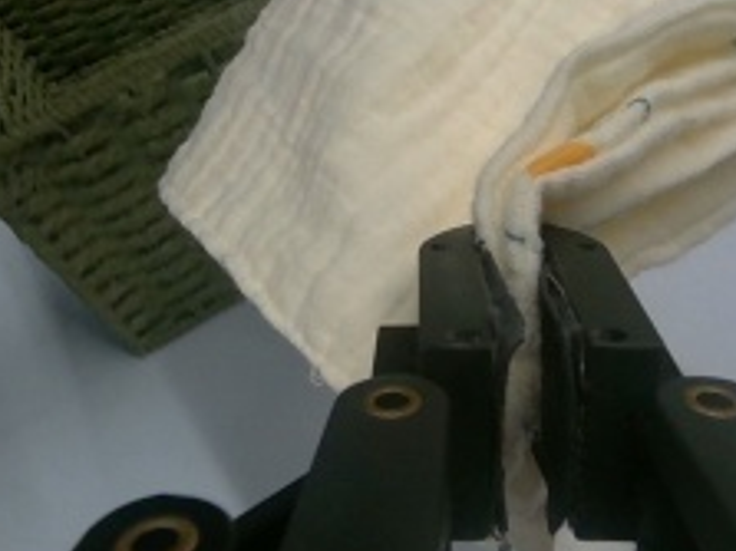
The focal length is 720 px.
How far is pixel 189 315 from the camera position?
12.63 inches

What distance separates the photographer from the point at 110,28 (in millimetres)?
479

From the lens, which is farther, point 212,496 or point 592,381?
point 212,496

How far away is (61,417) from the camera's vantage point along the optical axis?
317 millimetres

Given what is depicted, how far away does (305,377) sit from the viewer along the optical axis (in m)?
0.30

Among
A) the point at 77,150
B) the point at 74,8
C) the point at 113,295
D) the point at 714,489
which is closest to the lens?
the point at 714,489

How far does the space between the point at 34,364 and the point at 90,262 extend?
8.6 cm

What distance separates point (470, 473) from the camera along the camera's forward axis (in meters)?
0.08

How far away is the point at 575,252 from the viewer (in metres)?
0.09

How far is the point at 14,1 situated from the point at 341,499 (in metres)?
0.47

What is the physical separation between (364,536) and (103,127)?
0.22 metres

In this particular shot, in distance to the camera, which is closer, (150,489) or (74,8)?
(150,489)

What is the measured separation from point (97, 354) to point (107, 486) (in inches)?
2.59

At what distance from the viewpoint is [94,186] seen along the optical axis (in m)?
0.26

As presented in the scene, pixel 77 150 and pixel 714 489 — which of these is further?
pixel 77 150

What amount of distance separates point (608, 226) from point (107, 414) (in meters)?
0.25

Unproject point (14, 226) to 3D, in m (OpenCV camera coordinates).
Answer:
(-0.118, -0.017, 0.254)

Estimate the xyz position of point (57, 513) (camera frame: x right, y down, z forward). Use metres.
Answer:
(-0.116, 0.090, 0.289)

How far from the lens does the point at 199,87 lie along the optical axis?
255mm

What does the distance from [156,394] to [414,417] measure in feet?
0.86

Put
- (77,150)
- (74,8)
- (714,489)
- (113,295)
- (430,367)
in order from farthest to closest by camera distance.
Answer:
(74,8), (113,295), (77,150), (430,367), (714,489)

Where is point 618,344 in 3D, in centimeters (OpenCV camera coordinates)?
(2.6, 0.7, 7.2)

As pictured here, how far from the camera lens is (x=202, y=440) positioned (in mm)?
291
